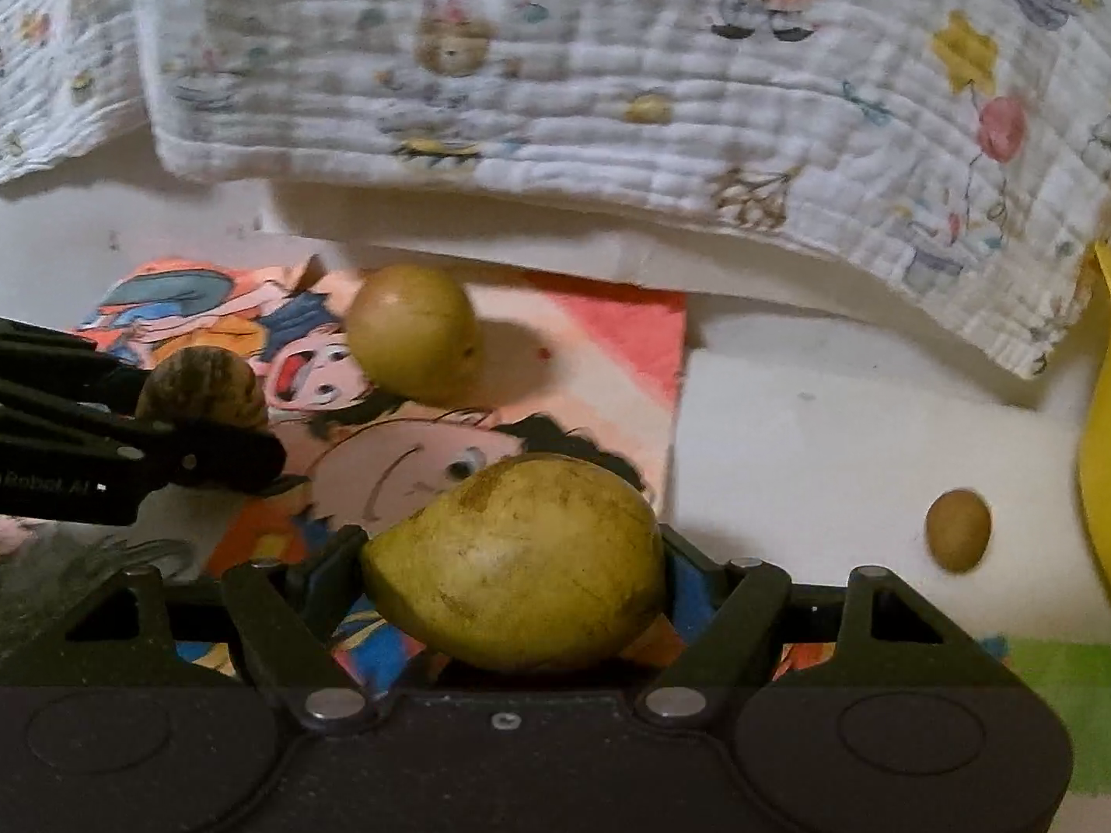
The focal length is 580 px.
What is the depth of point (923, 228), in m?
0.171
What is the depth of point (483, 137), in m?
0.214
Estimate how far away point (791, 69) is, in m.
0.163
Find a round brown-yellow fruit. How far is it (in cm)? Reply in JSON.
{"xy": [532, 566], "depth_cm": 10.4}
